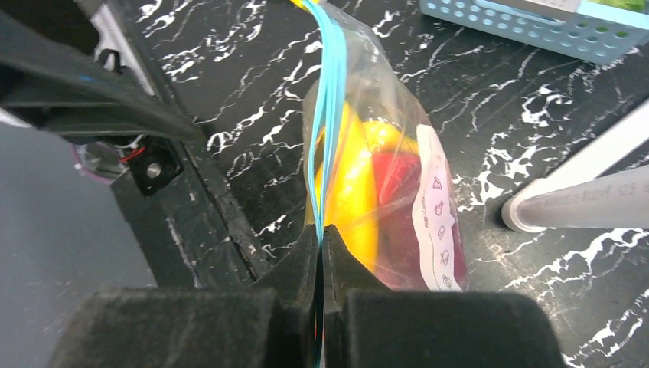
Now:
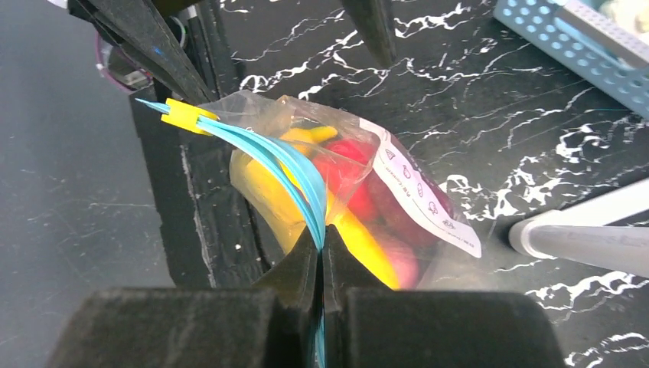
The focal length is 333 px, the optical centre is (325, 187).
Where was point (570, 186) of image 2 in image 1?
[548, 150]
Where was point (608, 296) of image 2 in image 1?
[625, 250]
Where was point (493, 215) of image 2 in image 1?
[481, 201]
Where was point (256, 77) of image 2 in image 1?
[220, 134]
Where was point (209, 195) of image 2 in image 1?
[204, 258]
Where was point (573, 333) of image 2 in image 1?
[602, 300]
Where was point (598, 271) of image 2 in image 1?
[606, 227]
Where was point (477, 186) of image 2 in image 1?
[457, 177]
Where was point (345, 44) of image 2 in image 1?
[293, 80]
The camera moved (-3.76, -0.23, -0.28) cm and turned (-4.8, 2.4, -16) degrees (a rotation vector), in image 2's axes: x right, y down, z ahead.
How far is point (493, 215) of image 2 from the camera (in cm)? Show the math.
In image 1: (481, 201)
Lens distortion: small
With the camera's turn undone = (481, 201) rotated by (4.8, -2.4, 16) degrees = (458, 213)
Disparity in x = 458 - 493 = -35 px
Pixels from centre = 458 - 325 = 133 px
Depth = (focal length * move right - pixels from centre * move ahead) / disparity = (333 * (-3.76) - 133 * (-0.28)) / (-35) = (-1252.08 - (-37.24)) / (-35) = -1214.84 / (-35) = 34.7 cm
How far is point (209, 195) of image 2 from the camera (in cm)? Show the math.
In image 1: (204, 258)
Lens distortion: small
With the camera's turn undone = (204, 258) rotated by (4.8, -2.4, 16) degrees = (178, 193)
Disparity in x = 178 - 209 = -31 px
Pixels from centre = 178 - 325 = -147 px
Depth = (focal length * move right - pixels from centre * move ahead) / disparity = (333 * (-3.76) - (-147) * (-0.28)) / (-31) = (-1252.08 - 41.16) / (-31) = -1293.24 / (-31) = 41.7 cm
